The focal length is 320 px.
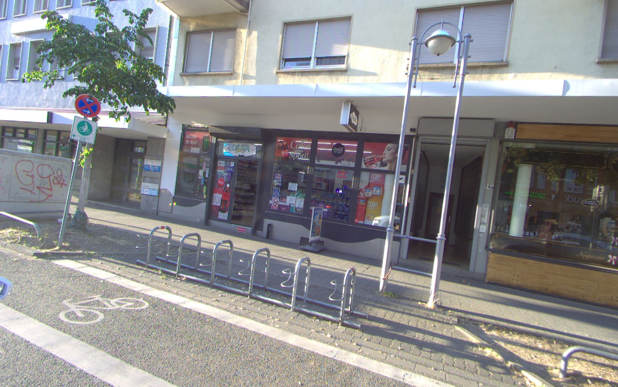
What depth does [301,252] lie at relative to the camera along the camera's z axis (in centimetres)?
836

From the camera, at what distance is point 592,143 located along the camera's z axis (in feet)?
22.2

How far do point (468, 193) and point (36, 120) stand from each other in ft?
52.0

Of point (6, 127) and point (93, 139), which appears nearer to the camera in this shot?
point (93, 139)

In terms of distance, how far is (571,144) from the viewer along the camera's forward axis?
268 inches

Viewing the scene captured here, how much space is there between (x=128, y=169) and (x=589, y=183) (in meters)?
20.5

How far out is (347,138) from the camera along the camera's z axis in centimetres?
889

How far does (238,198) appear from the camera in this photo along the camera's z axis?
493 inches

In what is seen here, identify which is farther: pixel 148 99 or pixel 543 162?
pixel 543 162

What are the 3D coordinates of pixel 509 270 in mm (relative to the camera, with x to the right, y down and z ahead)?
(4531, 1497, 7234)

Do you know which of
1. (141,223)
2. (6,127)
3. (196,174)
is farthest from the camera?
(6,127)

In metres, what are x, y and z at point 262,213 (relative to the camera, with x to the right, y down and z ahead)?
(-1.48, 0.33, 9.92)

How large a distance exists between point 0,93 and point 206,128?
13.4 metres

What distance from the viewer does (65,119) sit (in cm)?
1137

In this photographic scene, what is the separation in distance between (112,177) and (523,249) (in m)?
15.3

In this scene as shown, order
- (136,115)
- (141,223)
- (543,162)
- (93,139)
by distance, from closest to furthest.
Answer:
(93,139) → (543,162) → (141,223) → (136,115)

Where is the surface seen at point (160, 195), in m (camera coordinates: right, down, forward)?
(-5.46, -0.24, 11.58)

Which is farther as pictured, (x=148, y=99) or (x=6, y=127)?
(x=6, y=127)

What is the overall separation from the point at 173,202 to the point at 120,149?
5.14 meters

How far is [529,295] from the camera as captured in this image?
6870mm

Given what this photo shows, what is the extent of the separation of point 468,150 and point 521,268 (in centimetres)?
343

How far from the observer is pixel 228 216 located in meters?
10.4

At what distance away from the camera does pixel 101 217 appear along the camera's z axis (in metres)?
9.98
